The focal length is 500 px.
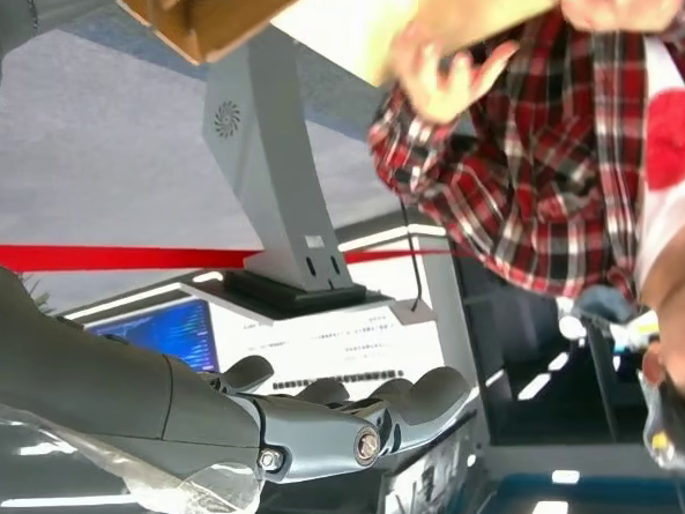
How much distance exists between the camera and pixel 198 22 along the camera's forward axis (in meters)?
0.278

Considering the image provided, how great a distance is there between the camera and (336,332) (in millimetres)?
5055

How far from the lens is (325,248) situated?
3.897 ft

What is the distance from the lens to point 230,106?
1.232 meters

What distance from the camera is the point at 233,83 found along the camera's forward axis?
122.5 cm

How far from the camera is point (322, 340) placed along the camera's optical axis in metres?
5.083

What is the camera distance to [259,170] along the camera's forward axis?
3.856 feet

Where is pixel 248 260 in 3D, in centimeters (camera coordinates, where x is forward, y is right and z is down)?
(116.8, -22.2, 0.9)

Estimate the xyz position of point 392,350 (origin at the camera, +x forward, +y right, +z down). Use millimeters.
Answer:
(4985, 488, 935)

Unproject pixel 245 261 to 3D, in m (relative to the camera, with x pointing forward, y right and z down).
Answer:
(1.171, -0.231, 0.011)

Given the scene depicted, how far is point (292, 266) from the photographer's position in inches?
42.78

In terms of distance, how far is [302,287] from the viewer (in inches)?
41.80
